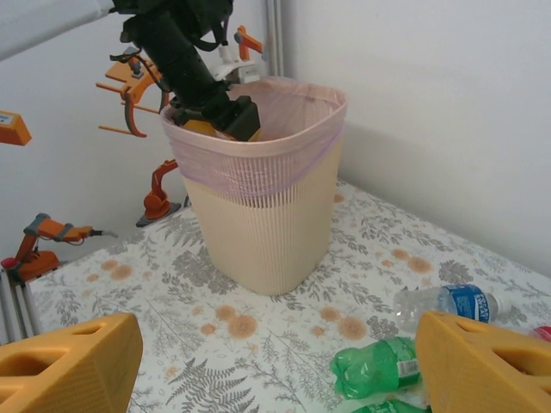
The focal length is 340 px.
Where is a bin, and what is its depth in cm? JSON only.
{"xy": [258, 206], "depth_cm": 46.6}
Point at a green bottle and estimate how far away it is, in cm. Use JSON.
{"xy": [379, 366], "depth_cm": 41.7}
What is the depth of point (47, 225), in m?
0.711
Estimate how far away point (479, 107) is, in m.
0.606
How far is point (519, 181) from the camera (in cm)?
60.3
